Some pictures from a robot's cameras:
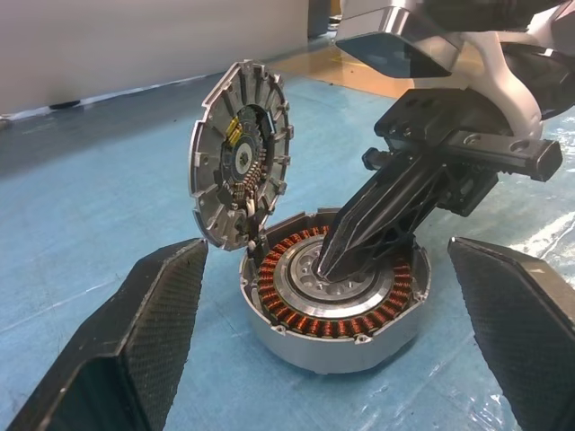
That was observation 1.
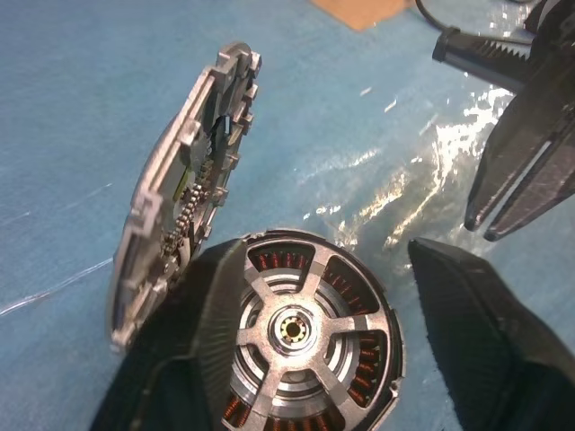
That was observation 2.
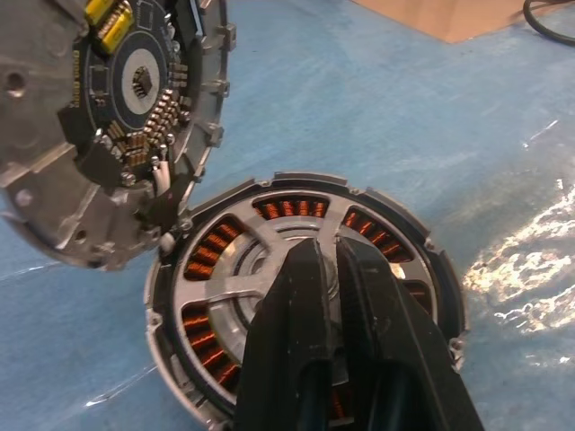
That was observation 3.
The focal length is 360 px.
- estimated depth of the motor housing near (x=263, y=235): 11 cm.
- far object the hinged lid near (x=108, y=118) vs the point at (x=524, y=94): The point at (x=524, y=94).
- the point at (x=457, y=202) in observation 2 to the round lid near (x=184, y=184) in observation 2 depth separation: 18 cm.
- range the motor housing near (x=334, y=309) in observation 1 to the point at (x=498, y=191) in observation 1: 20 cm.
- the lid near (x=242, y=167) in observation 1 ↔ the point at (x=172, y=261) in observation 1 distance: 10 cm.
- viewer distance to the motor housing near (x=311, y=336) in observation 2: 14 cm.
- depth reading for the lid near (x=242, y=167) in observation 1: 18 cm.
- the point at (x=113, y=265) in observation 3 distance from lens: 9 cm.
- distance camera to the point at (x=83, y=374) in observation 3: 11 cm.
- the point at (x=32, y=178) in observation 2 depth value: 18 cm.
